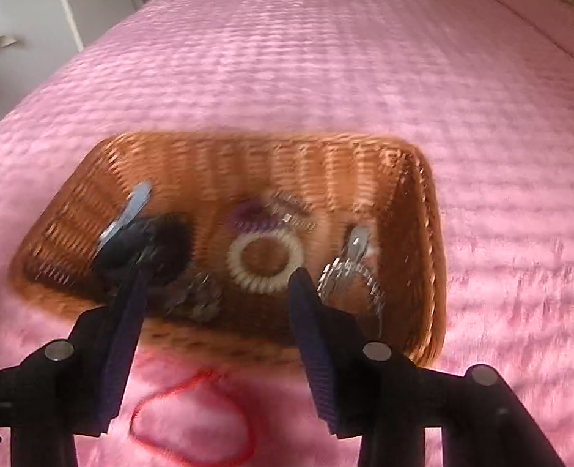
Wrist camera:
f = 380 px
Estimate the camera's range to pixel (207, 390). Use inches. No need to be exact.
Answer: 9 in.
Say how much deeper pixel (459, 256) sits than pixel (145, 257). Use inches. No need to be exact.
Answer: 2 in.
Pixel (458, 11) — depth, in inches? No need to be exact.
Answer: 28 in.
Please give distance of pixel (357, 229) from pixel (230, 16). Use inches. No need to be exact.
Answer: 27 in.
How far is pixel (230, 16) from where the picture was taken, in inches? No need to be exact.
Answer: 29 in.
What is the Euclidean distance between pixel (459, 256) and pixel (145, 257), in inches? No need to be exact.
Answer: 9 in.
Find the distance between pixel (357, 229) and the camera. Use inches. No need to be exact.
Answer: 11 in.
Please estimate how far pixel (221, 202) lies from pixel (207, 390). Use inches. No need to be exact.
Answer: 7 in.
